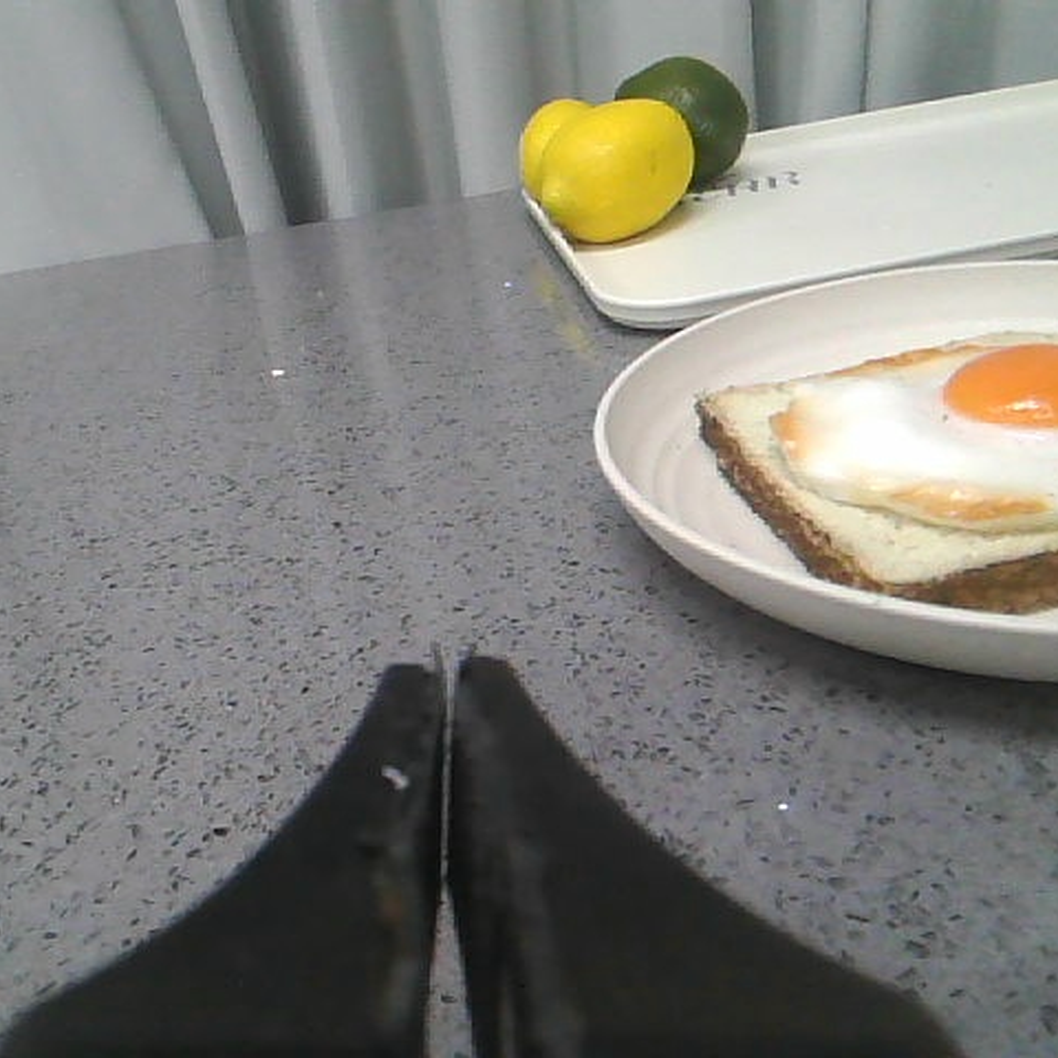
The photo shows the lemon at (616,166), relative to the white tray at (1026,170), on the left.
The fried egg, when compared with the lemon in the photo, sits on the right.
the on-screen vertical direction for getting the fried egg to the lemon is up
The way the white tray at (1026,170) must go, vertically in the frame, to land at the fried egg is down.
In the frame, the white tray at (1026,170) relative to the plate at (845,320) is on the right.
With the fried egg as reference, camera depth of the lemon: farther.
